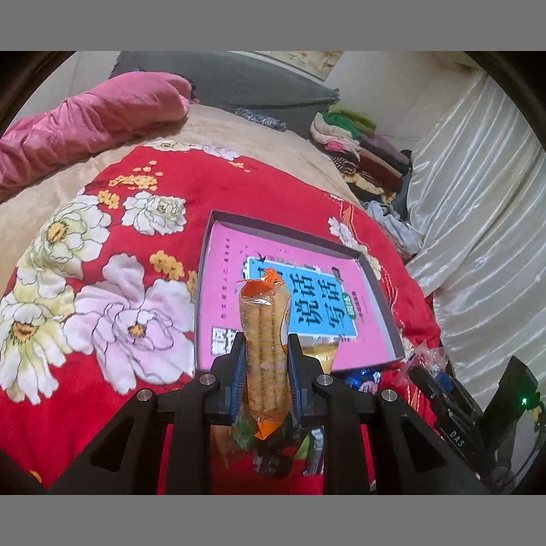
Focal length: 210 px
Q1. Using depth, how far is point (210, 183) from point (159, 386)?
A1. 15 in

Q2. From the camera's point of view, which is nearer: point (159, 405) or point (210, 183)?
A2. point (159, 405)

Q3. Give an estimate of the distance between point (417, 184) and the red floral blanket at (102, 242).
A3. 82 in

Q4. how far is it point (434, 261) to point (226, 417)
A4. 66 in

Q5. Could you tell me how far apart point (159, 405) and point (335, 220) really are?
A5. 22 in

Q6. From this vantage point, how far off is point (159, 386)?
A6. 6 in

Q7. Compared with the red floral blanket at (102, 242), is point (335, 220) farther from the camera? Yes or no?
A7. yes

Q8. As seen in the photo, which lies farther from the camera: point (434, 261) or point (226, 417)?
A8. point (434, 261)

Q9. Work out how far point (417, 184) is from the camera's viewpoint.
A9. 54 in

